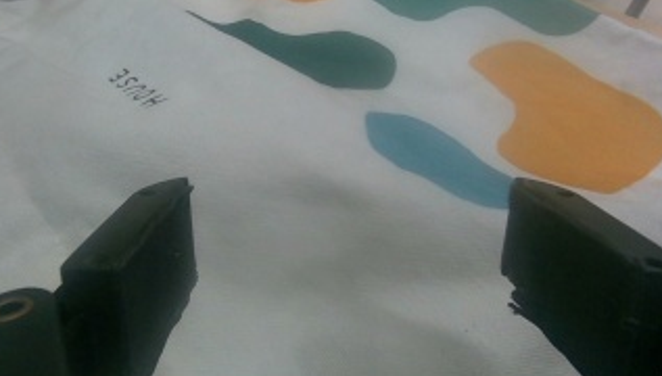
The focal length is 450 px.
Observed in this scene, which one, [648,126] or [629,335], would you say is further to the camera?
[648,126]

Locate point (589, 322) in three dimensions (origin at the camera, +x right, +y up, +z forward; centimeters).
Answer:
(4.4, -2.3, 8.0)

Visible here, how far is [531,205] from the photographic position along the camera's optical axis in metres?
0.092

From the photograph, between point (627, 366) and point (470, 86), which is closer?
point (627, 366)

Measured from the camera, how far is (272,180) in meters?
0.186

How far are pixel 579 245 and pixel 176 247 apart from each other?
0.073 metres

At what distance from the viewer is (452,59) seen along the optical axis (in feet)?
0.844

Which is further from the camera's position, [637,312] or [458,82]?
[458,82]

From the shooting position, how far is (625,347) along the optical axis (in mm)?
73

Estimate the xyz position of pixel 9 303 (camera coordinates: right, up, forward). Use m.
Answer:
(-0.046, -0.017, 0.062)

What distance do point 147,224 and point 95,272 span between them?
0.046 ft

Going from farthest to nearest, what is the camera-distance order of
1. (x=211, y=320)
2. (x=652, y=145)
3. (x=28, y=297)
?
(x=652, y=145) > (x=211, y=320) > (x=28, y=297)

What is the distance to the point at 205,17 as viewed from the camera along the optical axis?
0.279 metres

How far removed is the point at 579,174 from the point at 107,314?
20.6cm

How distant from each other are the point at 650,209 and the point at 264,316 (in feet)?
0.490

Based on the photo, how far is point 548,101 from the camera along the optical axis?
238 millimetres

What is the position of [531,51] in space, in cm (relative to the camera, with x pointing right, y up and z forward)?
(11.4, 7.8, 26.2)

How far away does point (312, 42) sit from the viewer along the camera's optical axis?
257 millimetres

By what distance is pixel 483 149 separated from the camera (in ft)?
0.708

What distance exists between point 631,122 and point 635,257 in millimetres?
194

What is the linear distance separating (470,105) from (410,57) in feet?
0.153

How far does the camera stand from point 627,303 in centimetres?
7.2

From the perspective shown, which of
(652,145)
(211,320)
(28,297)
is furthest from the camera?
(652,145)
